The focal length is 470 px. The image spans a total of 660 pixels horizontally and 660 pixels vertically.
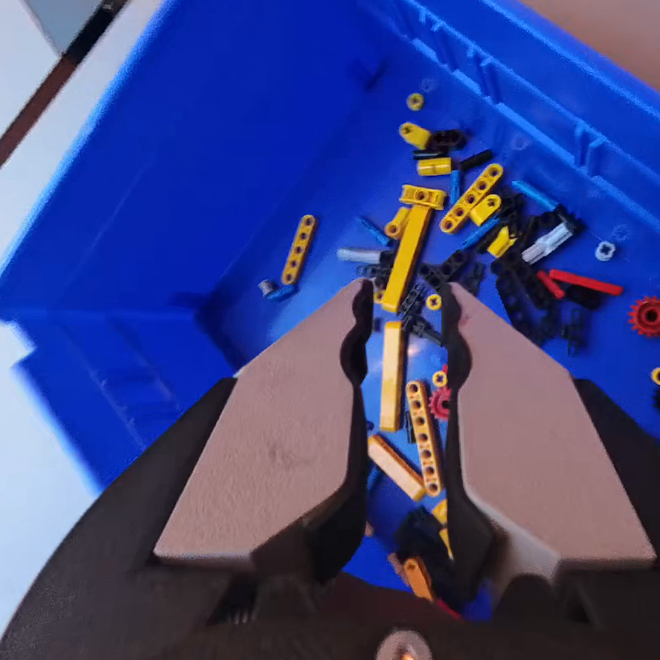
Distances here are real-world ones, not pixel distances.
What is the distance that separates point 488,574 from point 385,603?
0.093 metres

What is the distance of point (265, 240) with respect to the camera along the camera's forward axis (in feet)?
0.927

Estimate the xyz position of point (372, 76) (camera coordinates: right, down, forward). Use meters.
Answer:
(0.026, -0.133, 0.250)

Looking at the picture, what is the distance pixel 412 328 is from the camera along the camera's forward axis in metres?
0.232

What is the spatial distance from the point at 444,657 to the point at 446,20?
17.6cm

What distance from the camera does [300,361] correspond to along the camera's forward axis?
0.101 m

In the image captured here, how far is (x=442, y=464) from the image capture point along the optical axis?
0.742 feet

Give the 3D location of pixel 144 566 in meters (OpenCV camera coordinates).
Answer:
(-0.023, 0.031, 0.068)

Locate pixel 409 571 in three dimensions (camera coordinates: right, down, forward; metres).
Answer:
(0.041, 0.117, 0.224)

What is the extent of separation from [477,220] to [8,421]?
364 mm

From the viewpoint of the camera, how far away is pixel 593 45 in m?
0.202

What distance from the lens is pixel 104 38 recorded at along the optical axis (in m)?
0.354

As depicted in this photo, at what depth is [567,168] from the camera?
164 mm

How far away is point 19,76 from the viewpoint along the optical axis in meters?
0.395

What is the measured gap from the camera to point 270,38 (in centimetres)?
20.8
